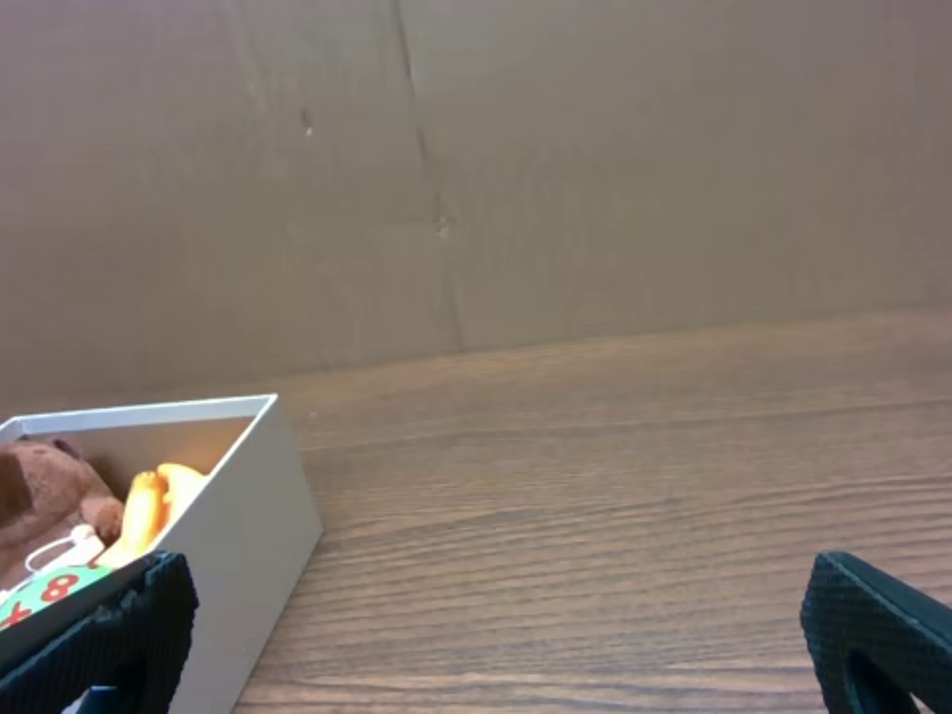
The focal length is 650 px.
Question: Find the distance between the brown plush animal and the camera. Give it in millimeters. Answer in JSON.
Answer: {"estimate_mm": 345}

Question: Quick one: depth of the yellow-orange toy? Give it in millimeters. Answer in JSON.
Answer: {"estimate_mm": 378}

